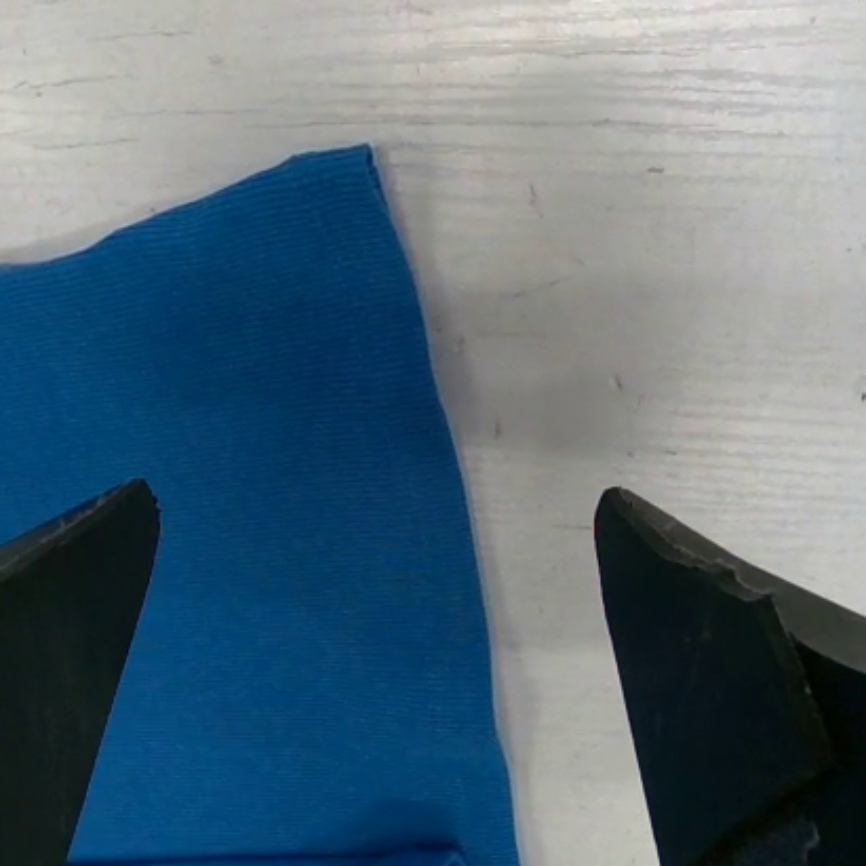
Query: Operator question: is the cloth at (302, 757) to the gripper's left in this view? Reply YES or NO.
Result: YES
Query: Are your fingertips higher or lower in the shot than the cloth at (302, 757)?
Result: higher
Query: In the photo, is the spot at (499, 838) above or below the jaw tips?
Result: below
